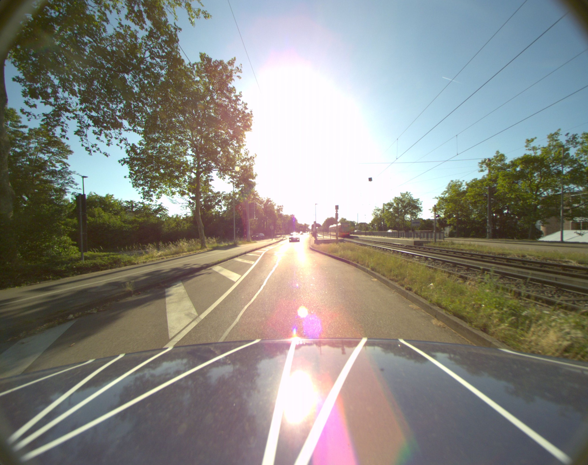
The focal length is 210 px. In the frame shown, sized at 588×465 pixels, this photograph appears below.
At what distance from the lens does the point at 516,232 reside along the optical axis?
35.5m

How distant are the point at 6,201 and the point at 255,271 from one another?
26.5 ft

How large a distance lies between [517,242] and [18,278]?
3752cm

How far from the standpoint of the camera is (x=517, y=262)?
28.7 feet

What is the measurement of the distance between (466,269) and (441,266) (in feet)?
3.40

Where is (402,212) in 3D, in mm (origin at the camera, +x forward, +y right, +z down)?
(57333, 29696, -6278)

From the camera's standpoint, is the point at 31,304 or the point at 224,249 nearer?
the point at 31,304

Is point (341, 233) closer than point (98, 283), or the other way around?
point (98, 283)

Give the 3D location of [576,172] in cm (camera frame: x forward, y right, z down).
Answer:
(1892, 2580, -573)

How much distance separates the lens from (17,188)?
728cm

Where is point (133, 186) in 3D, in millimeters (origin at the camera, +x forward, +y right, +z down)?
(16887, -13205, -3945)

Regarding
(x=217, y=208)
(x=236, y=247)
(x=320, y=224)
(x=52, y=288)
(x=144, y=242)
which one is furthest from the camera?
(x=320, y=224)

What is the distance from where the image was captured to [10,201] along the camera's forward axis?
21.2 ft

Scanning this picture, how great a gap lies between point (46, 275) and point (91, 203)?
31.9 meters

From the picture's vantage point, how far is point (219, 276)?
8.50 metres

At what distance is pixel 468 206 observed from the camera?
37715mm

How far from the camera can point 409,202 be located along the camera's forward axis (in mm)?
56049

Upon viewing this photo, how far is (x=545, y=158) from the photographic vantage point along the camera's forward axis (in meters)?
23.9

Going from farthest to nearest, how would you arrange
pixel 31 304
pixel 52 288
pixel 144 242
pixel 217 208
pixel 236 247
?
pixel 217 208 > pixel 144 242 > pixel 236 247 > pixel 52 288 > pixel 31 304

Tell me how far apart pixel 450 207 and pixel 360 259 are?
37.5 meters

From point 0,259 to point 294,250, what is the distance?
50.2ft

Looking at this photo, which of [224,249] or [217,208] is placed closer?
[224,249]

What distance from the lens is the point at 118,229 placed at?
1059 inches
